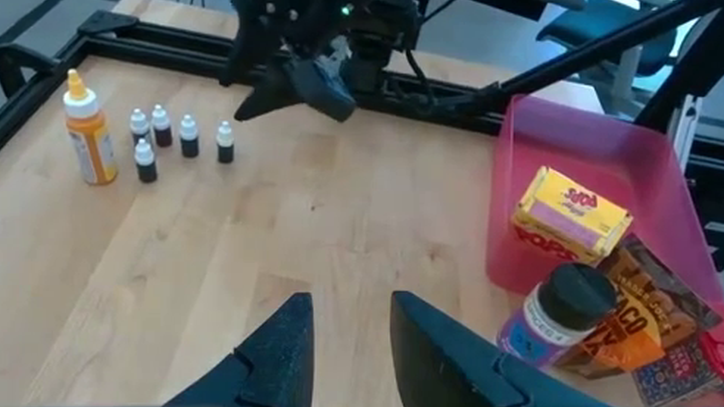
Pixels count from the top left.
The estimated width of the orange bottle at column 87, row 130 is 1.3 in.
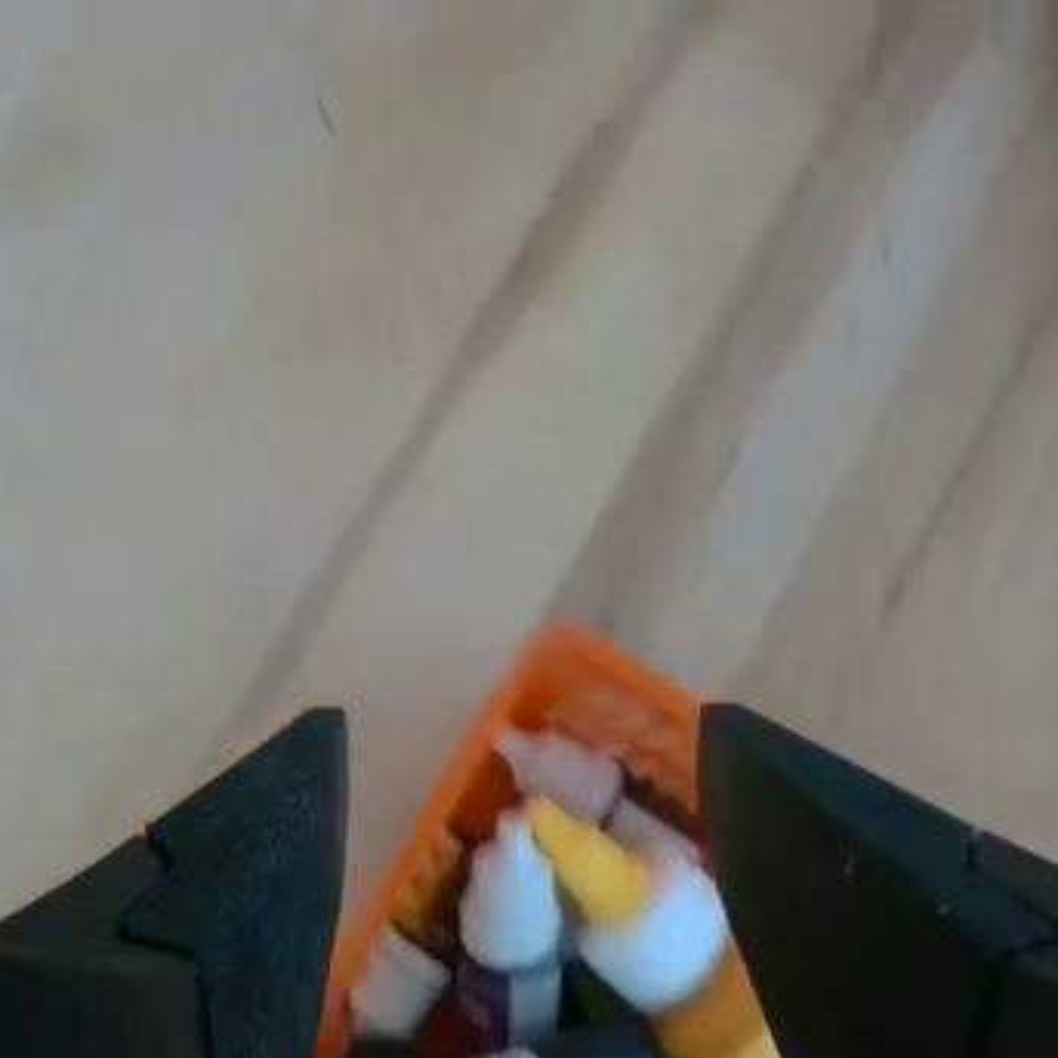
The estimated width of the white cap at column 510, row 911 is 0.6 in.
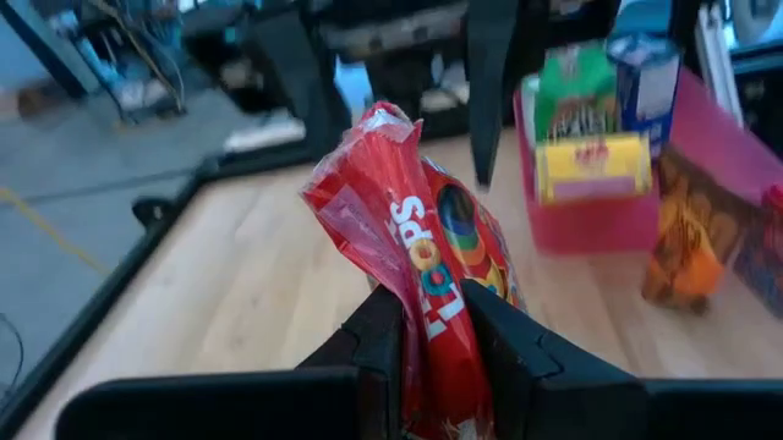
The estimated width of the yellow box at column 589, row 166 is 1.7 in.
